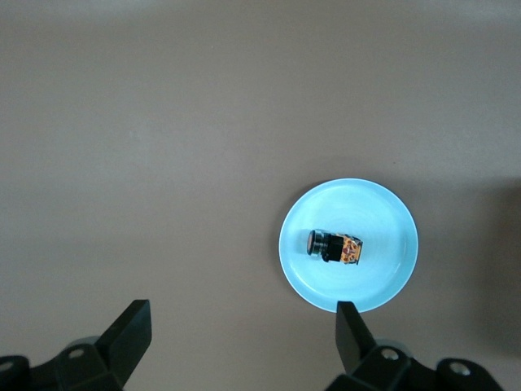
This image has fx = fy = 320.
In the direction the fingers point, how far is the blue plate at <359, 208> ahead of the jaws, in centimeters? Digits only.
26.8
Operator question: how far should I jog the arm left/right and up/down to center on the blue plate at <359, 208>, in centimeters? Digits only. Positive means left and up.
(-14.1, 2.6)
